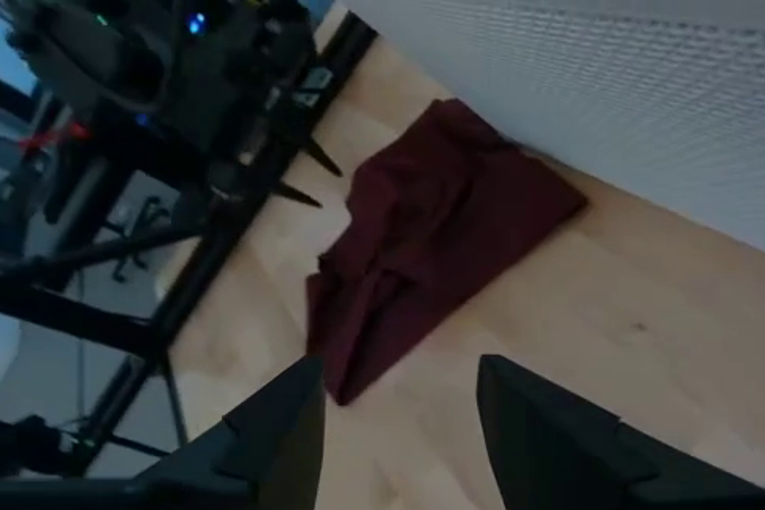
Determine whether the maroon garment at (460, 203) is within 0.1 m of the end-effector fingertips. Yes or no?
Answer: No
